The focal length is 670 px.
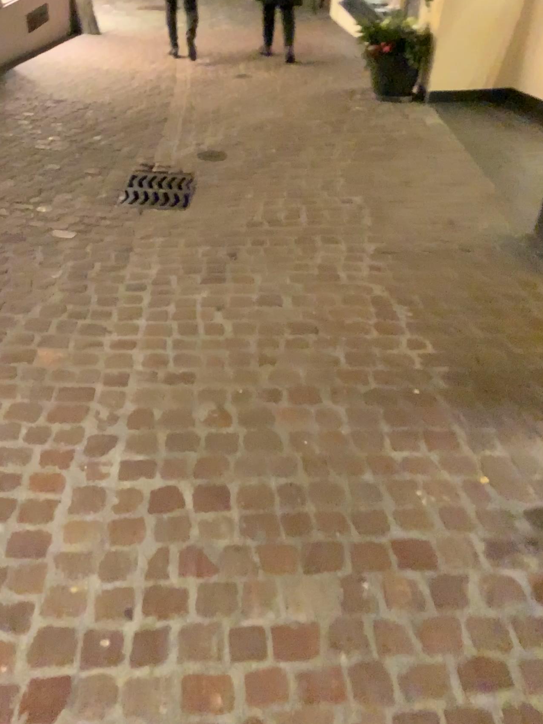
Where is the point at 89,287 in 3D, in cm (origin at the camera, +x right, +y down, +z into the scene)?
(-74, -31, 273)

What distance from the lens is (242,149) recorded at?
4.52 meters

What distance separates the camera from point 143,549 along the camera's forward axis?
62.6 inches

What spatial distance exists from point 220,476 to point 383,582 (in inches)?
20.6

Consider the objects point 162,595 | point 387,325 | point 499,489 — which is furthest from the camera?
point 387,325

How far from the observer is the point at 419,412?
2087 mm

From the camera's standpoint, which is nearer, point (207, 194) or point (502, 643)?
point (502, 643)

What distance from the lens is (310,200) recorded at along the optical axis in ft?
12.2

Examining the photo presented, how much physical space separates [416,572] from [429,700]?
0.31 meters

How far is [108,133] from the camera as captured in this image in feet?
15.4

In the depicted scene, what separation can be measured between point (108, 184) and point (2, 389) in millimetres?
2049

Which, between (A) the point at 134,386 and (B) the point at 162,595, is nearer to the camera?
(B) the point at 162,595

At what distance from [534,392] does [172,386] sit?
1172mm

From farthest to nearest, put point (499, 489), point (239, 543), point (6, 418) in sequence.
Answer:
1. point (6, 418)
2. point (499, 489)
3. point (239, 543)

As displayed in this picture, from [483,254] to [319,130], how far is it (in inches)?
91.2

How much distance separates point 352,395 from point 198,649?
1.00 meters

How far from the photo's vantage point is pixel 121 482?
1.78 m

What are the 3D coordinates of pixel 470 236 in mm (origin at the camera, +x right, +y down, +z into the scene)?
(980, -620, 3325)

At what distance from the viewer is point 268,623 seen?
143 cm

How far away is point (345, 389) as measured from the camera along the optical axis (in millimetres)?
2181

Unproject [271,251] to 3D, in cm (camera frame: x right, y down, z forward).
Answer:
(0, -51, 310)

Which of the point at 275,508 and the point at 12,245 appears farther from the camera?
the point at 12,245

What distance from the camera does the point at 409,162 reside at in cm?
436
